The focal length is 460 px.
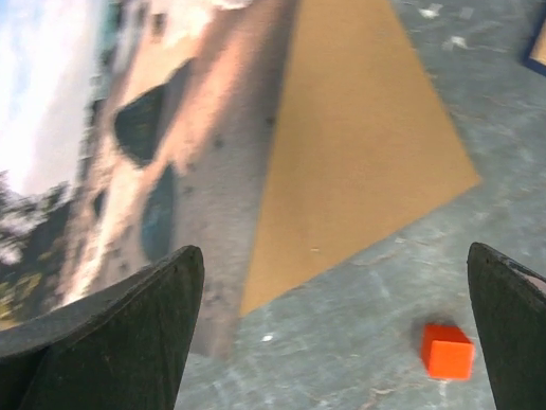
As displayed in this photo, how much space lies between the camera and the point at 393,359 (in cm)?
29.6

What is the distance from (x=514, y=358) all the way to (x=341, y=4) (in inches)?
8.84

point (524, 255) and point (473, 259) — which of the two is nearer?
point (473, 259)

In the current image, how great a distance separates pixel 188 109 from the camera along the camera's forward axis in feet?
0.92

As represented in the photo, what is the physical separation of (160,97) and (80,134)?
0.168 ft

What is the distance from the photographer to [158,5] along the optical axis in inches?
10.74

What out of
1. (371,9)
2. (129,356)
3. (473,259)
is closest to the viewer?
(129,356)

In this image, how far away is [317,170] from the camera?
0.910ft

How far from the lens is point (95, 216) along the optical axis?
292mm

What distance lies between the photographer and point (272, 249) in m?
0.29

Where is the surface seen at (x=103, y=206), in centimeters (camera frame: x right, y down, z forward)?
(-10.0, 0.0, 29.1)

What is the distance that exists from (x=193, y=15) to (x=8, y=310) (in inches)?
8.28

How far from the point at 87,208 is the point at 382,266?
18.4 centimetres

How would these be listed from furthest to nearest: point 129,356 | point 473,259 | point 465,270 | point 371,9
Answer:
point 465,270
point 371,9
point 473,259
point 129,356

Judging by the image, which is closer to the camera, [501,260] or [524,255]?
[501,260]

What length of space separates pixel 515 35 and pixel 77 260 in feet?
0.99

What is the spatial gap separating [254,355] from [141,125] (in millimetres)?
159

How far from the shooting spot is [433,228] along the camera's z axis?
282 millimetres

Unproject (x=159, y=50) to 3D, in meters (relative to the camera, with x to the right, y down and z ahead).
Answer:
(-0.065, -0.090, 0.276)

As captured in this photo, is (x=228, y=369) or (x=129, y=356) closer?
(x=129, y=356)

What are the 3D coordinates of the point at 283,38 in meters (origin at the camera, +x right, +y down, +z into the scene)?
(0.007, -0.098, 0.269)

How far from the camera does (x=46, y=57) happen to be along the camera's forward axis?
0.28 metres

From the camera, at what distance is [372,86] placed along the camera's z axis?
268mm
